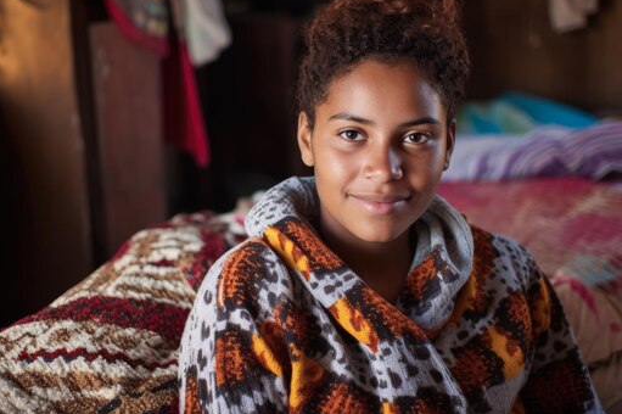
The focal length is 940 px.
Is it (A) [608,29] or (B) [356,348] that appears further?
(A) [608,29]

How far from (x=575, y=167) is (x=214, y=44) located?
131cm

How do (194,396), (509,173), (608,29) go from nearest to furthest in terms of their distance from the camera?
(194,396)
(509,173)
(608,29)

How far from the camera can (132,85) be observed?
121 inches

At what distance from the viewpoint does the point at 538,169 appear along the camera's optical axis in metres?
3.17

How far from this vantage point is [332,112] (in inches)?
53.8

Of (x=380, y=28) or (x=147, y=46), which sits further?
(x=147, y=46)

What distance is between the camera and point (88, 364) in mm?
1377

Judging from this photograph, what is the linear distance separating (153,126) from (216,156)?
5.20ft

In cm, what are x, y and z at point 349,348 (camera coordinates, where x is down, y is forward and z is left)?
(20, 132, -5)

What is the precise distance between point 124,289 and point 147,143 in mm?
1588

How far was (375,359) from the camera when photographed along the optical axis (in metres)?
1.30

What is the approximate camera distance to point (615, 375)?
1.95 m

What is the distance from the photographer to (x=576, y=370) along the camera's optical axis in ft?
5.21

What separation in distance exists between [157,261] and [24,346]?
437 mm

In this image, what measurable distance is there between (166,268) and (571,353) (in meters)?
0.74

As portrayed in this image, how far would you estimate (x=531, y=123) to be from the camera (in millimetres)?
4101

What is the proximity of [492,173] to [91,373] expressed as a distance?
2.12 meters

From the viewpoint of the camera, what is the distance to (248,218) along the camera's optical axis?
142 centimetres

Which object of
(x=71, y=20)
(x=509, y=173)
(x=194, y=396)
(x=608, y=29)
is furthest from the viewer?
(x=608, y=29)

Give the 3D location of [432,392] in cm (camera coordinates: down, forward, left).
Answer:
(26, 134, -17)

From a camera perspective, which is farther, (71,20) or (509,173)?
(509,173)

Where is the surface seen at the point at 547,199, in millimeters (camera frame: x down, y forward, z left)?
(-25, 2908, -735)
